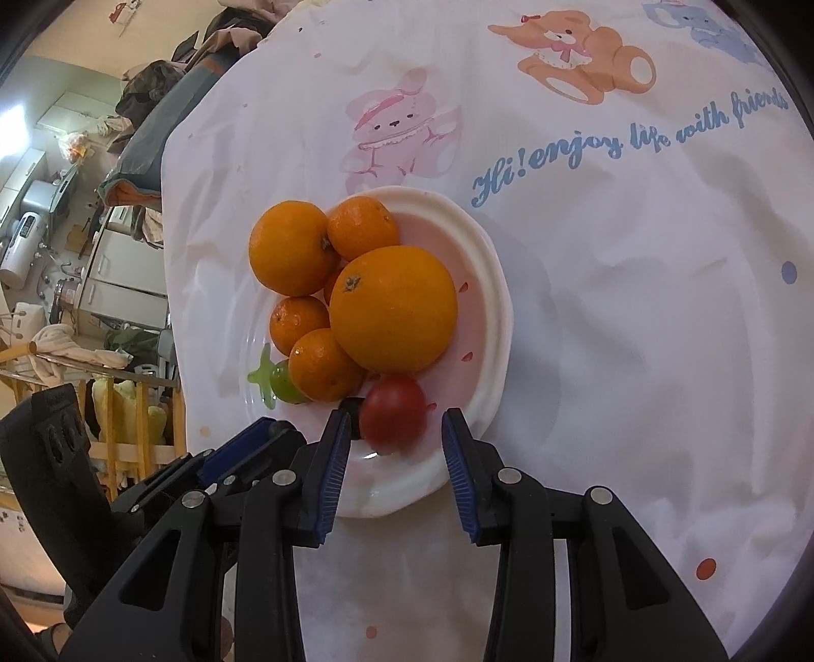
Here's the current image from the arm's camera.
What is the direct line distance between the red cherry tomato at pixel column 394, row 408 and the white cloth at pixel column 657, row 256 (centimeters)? 13.7 cm
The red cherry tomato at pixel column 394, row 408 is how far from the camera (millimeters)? 142 mm
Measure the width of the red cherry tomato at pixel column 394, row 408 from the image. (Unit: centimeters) 3.2 cm
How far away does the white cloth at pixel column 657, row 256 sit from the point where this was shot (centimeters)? 9.4 cm
